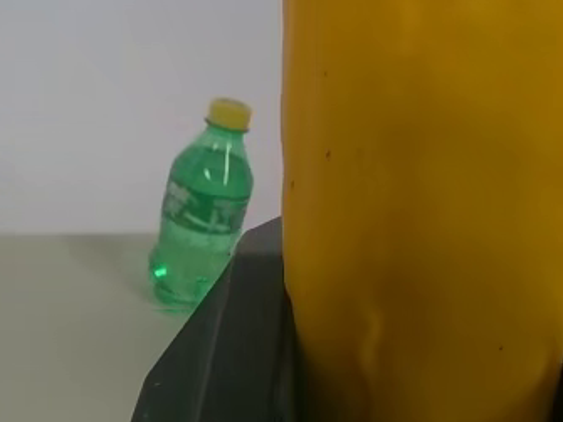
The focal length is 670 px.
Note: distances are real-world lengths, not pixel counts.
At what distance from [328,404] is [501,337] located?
0.060 feet

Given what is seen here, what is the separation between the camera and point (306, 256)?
0.06 metres

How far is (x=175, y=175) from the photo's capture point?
539 millimetres

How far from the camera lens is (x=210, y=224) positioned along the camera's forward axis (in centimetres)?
53.6

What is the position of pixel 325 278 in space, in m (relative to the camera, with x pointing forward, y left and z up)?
(0.062, -0.004, -0.006)

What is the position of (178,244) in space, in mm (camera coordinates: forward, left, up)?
(546, 81, -26)

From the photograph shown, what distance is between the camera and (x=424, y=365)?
0.06m

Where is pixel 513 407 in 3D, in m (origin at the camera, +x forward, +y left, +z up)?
(0.062, -0.022, -0.019)

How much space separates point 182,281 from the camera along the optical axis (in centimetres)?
55.4

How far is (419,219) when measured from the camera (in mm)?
58

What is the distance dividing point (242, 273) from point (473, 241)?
0.078ft

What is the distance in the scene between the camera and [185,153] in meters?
0.54

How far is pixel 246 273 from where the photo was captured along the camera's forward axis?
69 millimetres

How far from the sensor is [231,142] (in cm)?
53.2
